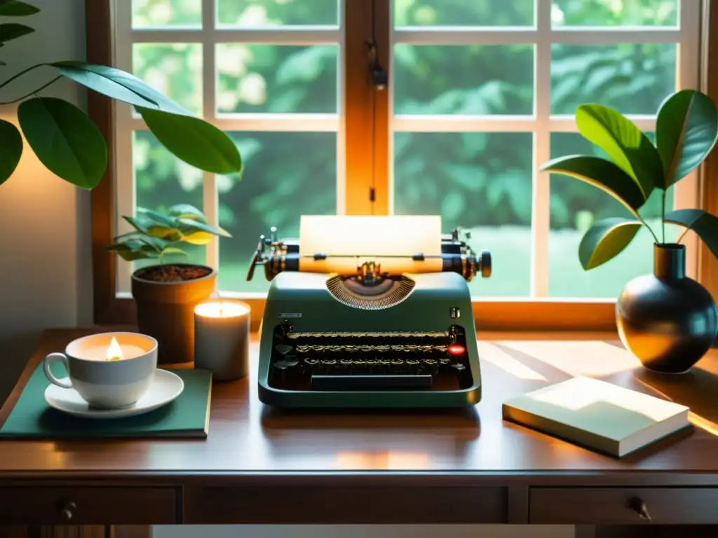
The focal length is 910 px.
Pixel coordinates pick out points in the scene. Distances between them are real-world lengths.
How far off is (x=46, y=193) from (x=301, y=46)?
2.05 ft

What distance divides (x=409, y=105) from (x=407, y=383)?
79 cm

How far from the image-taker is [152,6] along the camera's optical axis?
199 cm

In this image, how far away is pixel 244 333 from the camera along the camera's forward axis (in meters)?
1.61

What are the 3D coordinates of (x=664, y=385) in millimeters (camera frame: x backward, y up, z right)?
(-1585, -202, 529)

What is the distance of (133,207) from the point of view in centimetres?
202

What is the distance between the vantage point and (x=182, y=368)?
1.64 metres

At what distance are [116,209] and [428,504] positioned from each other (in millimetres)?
1062

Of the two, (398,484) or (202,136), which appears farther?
(202,136)

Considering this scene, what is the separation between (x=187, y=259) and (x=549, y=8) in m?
0.98

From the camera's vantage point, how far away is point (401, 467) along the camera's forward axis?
1.24 m

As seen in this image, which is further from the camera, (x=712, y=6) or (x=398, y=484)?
(x=712, y=6)

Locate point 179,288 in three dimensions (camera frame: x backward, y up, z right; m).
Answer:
(-1.70, -0.04, -0.33)

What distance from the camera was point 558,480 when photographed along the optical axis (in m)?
1.24

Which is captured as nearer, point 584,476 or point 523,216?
point 584,476

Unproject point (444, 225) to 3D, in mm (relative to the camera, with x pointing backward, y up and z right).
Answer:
(-2135, 102, 199)

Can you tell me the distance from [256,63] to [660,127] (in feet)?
2.86

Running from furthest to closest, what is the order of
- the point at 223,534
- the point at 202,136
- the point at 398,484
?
the point at 223,534
the point at 202,136
the point at 398,484

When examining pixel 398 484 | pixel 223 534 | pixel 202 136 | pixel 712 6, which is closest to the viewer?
pixel 398 484

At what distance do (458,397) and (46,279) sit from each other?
97 centimetres

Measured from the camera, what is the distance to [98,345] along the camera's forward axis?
1499 mm

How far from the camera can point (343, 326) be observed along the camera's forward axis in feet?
5.09

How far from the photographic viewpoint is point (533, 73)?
201 centimetres
